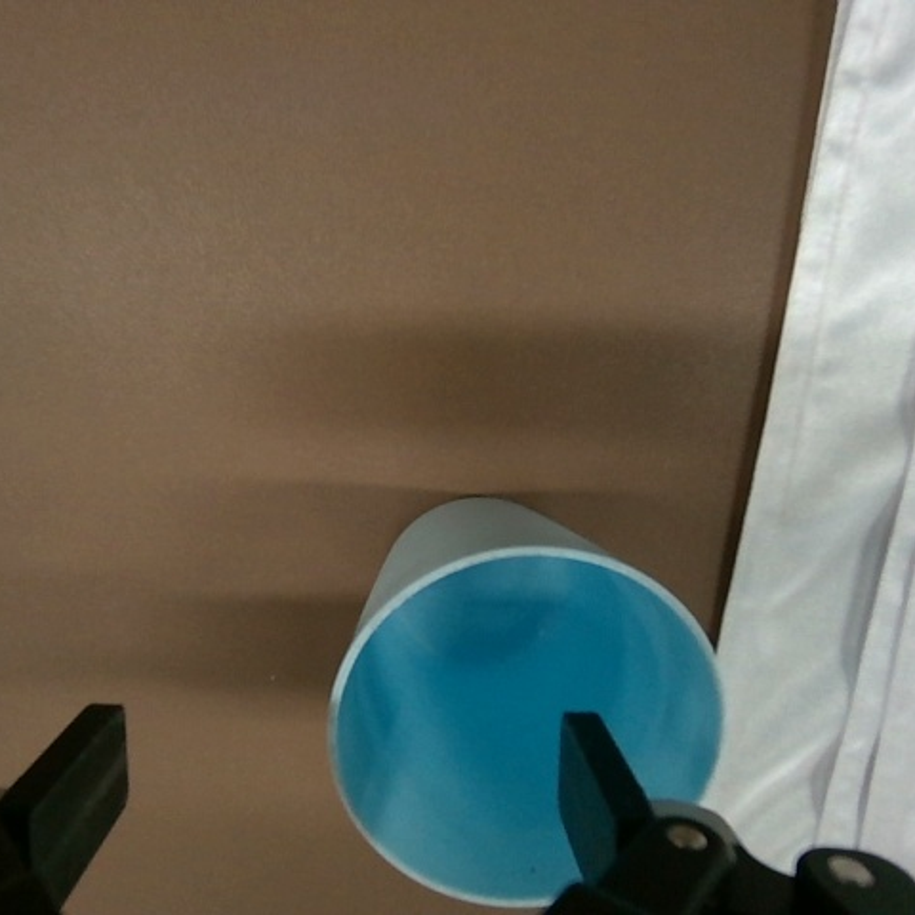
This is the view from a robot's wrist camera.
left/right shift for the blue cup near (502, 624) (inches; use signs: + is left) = -1.7
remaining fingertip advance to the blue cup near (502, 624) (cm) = 6.1
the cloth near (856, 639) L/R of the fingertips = right
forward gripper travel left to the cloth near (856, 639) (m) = 0.060
